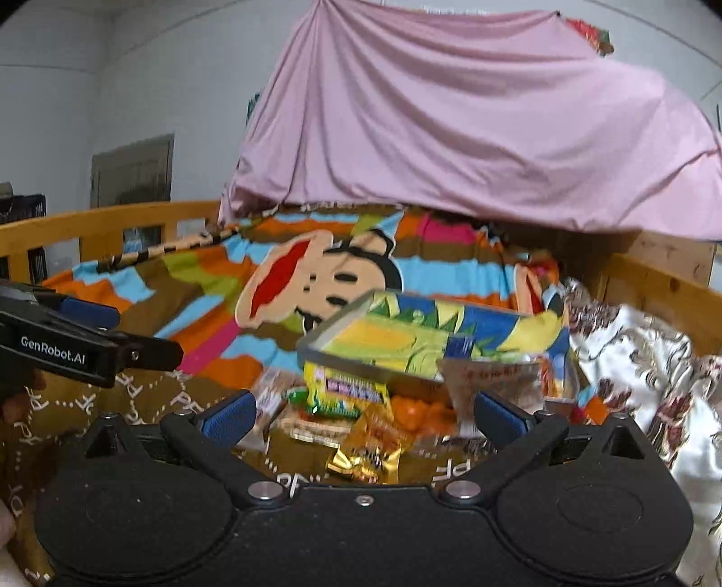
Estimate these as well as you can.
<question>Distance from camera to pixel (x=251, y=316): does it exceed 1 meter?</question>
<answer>no</answer>
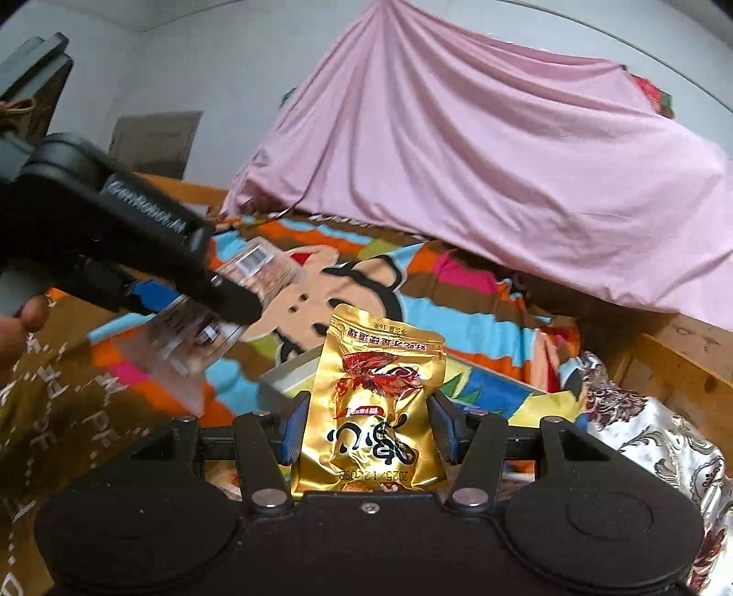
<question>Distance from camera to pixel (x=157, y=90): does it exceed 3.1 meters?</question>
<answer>no</answer>
